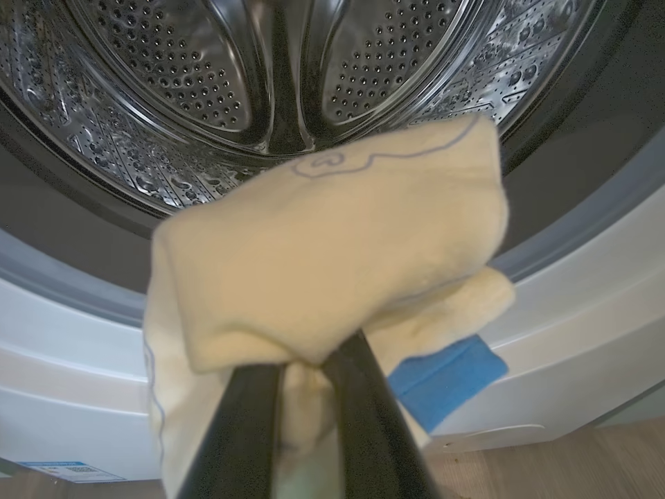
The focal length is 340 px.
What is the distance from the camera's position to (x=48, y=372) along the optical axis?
192 mm

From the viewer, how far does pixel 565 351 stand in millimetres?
216

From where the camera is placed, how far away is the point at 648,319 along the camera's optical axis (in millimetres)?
192

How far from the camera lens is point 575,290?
0.632 feet

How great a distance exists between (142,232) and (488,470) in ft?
1.60

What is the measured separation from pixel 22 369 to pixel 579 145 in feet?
1.03

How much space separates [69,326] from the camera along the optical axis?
170 mm

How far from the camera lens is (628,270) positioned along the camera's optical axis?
0.594ft

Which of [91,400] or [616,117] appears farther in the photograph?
[91,400]

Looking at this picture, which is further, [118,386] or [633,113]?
[118,386]

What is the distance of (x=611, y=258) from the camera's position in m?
0.17

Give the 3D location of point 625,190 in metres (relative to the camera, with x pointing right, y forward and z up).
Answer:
(0.115, 0.137, 0.023)

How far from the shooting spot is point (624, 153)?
0.13 metres

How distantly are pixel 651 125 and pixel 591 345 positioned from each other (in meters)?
0.14

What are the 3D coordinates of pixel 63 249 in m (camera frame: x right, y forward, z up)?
(-0.126, 0.147, 0.000)

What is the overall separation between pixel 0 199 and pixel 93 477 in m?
0.41

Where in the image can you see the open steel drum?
(178,77)

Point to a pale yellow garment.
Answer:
(339,236)

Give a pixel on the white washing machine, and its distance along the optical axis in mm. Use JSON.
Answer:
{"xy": [5, 361], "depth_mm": 178}

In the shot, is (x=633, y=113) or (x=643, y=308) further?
(x=643, y=308)
